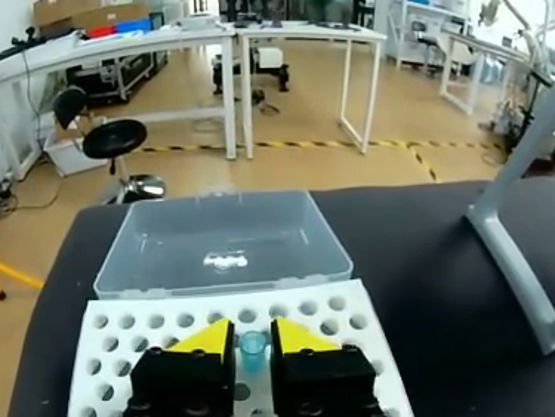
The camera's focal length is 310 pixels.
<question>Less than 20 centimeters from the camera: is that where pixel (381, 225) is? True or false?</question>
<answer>false</answer>
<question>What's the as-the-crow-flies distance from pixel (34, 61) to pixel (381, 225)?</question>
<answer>183.0 centimeters</answer>
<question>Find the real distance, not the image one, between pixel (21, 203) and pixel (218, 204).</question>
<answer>189.1 centimeters</answer>
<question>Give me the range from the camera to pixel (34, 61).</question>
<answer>116.8 centimeters</answer>
